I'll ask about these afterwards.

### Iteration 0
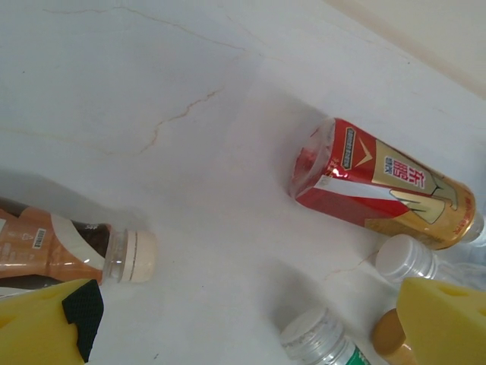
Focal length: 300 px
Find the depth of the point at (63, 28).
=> 25.7 centimeters
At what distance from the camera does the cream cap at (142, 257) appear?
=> 17.8 centimeters
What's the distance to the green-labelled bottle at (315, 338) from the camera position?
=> 18.1 centimeters

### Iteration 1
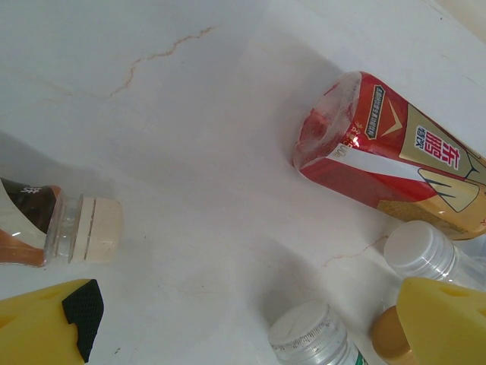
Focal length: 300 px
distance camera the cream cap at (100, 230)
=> 13.5 centimeters
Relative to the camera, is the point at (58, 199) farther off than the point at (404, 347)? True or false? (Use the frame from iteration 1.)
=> false
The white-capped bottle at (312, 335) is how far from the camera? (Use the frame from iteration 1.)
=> 14.9 centimeters

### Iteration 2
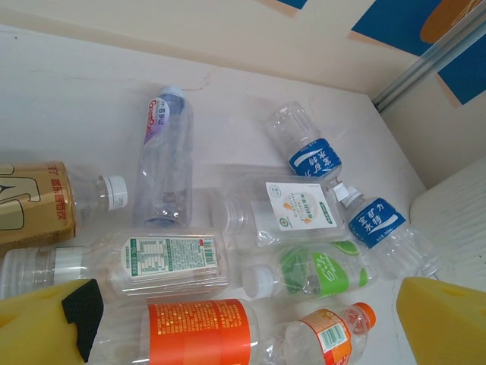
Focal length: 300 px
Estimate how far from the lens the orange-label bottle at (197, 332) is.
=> 21.6 centimeters

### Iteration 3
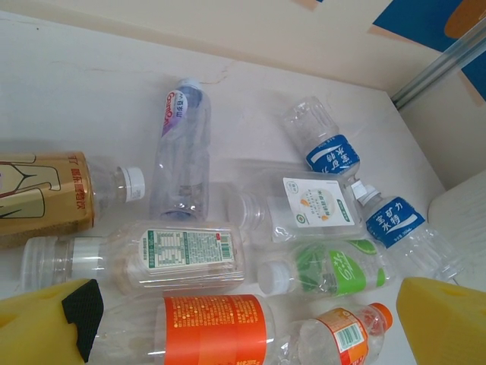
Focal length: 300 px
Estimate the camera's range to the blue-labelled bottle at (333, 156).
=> 39.8 centimeters
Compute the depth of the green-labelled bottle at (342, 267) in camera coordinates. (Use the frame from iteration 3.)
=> 30.3 centimeters
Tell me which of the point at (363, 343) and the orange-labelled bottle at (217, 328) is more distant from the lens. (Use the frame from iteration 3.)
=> the point at (363, 343)

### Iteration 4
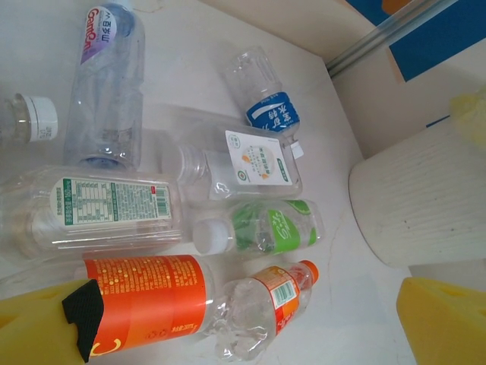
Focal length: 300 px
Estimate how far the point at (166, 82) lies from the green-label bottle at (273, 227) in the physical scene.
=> 20.7 centimeters
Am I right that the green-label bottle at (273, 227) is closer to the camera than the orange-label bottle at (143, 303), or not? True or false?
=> false
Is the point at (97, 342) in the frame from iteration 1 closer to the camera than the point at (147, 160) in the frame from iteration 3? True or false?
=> true
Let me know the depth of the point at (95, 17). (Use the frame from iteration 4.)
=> 25.5 centimeters
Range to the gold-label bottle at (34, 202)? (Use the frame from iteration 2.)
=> 20.6 centimeters
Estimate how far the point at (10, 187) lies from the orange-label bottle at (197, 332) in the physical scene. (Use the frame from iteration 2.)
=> 16.5 centimeters
